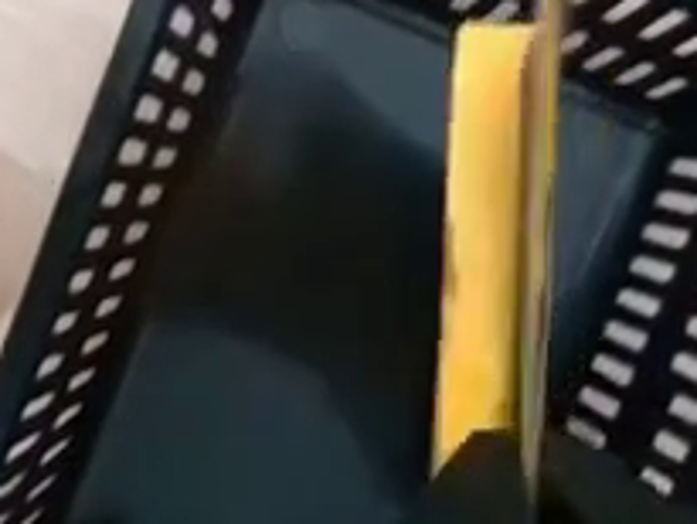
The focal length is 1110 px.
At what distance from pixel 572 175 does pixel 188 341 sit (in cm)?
8.2

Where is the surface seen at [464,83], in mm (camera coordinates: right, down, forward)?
(13, -20, 124)

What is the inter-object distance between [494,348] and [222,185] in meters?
0.106

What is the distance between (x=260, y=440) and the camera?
22.0 centimetres

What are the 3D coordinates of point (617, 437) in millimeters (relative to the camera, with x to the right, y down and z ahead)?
(51, 33, 205)

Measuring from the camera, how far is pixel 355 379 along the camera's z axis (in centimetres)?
22.1

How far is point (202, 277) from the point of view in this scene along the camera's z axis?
0.215 metres

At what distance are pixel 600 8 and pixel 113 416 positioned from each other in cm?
11.7

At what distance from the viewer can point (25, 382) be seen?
0.158 metres

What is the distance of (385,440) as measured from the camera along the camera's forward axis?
0.223 metres

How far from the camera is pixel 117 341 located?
210mm

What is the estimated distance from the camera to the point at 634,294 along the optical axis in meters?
0.213

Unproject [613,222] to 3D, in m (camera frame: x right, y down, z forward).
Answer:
(0.054, -0.008, 0.221)

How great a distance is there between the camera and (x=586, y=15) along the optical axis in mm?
185

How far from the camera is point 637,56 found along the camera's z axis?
7.62 inches

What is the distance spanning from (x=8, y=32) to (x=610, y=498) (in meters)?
0.156
